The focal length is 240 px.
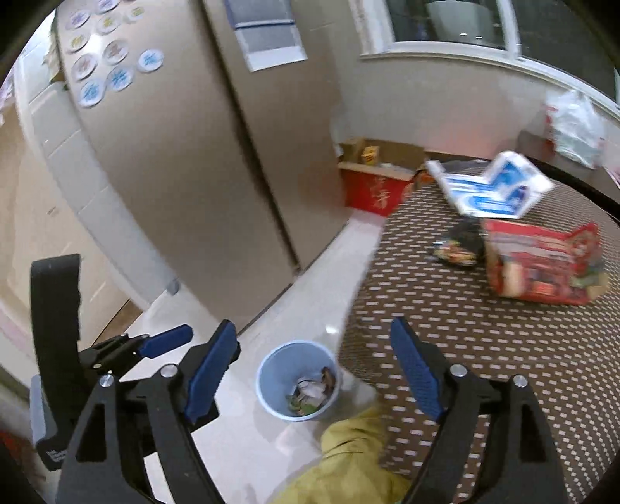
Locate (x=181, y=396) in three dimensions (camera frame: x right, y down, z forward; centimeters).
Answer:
(-4.4, 4.7, 6.3)

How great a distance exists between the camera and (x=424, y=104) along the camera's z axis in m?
0.939

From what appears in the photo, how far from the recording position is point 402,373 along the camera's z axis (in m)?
0.161

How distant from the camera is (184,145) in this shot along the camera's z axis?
22.40 inches

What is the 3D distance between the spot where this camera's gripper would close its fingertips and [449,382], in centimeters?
8.0

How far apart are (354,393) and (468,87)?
1.417m

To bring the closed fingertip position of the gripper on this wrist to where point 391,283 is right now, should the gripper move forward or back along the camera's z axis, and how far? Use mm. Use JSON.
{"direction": "forward", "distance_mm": 93}

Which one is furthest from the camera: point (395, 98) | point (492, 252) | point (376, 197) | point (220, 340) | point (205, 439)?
point (376, 197)

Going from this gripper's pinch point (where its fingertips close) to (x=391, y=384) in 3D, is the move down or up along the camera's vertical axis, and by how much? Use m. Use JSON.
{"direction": "down", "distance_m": 0.059}

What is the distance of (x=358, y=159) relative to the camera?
1.259 metres

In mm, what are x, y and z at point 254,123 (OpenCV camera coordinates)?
(-197, -470, 709)

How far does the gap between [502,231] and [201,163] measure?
0.749m

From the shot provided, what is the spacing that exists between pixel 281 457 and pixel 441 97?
1.702 meters

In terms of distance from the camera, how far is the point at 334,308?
104.8cm

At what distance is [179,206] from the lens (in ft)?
2.081

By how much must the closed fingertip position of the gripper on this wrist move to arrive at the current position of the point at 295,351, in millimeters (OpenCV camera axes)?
(-52, 251, 577)

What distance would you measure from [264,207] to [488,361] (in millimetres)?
877

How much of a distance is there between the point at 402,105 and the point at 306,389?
1.418 meters

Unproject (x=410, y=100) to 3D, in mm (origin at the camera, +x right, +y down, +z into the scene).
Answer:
(518, -836, 971)

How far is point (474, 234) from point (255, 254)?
0.839 meters

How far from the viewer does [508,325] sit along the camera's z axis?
156 mm

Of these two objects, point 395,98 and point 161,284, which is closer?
point 395,98

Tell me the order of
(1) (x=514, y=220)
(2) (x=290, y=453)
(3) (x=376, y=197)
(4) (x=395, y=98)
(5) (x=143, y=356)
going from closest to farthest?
(5) (x=143, y=356)
(1) (x=514, y=220)
(2) (x=290, y=453)
(4) (x=395, y=98)
(3) (x=376, y=197)

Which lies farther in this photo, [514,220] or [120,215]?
[120,215]

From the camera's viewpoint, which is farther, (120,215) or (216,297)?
(120,215)

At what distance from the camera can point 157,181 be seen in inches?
21.63

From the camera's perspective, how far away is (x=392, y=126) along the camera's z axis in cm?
116.0
